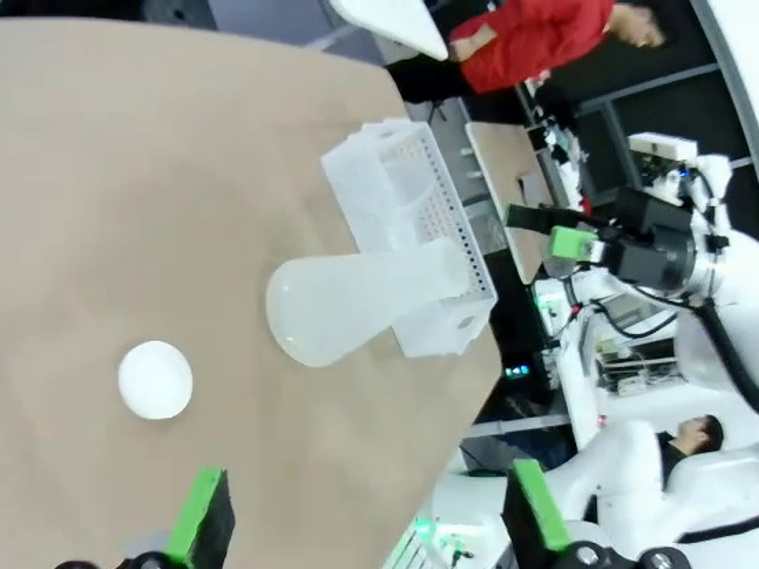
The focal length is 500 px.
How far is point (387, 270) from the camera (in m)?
0.395
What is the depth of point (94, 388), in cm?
28.3
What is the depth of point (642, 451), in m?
0.710
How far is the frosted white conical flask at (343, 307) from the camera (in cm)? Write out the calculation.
True size ≈ 17.3 cm
Edges: (269, 318), (466, 290)
Apparent size = sqrt((466 - 269)^2 + (318 - 290)^2) = 199 px
Distance from the camera = focal length * true size / apparent size = 500 * 17.3 / 199 = 43.5 cm
